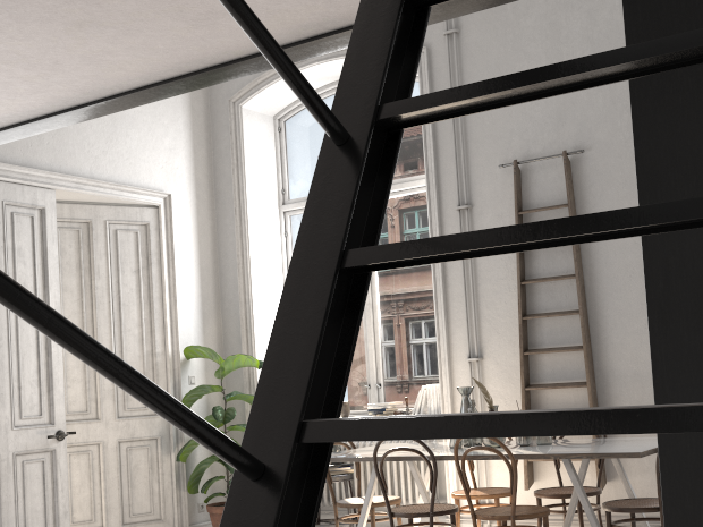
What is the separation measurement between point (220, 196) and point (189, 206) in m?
0.37

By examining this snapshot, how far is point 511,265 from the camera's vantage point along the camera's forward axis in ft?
24.5

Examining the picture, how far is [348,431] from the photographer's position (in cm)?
115

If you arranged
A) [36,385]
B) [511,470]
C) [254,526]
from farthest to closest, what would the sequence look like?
[36,385], [511,470], [254,526]

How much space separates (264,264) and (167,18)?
5683 millimetres

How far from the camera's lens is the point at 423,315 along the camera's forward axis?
8.42 metres

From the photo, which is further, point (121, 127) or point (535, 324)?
point (121, 127)

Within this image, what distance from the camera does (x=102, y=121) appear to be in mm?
8046

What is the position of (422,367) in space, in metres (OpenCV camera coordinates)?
(0.59, 0.87, 8.39)

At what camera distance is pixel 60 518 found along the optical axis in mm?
7214

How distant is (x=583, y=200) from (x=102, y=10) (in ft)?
15.2

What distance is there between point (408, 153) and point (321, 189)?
23.9 feet

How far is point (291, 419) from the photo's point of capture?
1.19 meters

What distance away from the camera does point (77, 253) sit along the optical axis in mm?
8052

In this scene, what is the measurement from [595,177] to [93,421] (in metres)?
4.27

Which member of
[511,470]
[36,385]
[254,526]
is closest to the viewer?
[254,526]

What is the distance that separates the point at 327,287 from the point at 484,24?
6.78 meters

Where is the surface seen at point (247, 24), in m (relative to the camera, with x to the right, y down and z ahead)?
(-0.13, -0.29, 1.26)

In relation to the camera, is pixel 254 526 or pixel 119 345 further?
pixel 119 345

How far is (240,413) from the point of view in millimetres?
8763

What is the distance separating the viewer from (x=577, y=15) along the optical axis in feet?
24.0

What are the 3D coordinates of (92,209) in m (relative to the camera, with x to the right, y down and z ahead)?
(-2.09, -0.44, 8.15)

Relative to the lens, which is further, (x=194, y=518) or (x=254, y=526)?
(x=194, y=518)
